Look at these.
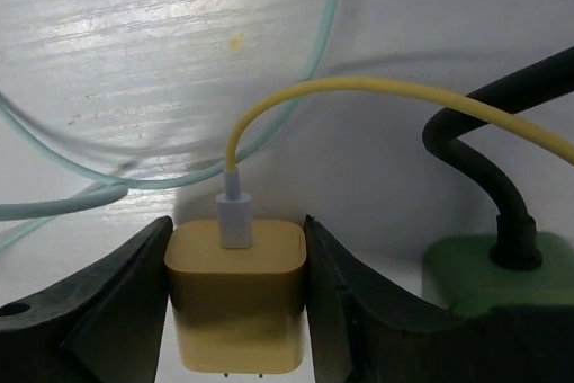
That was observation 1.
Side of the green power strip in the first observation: right.
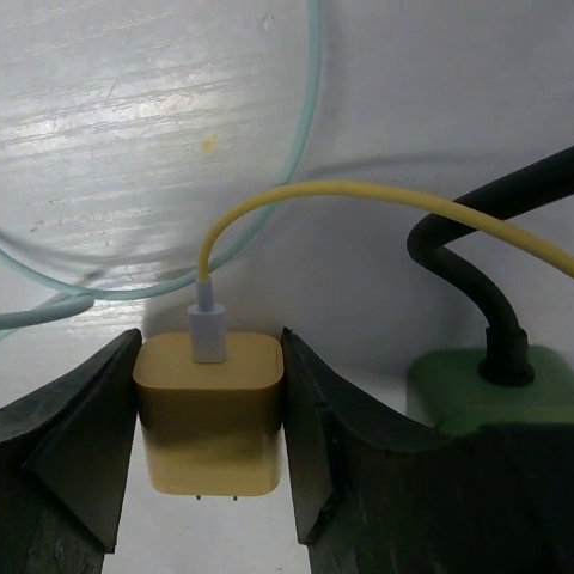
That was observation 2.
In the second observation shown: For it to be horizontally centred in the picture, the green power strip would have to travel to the left.
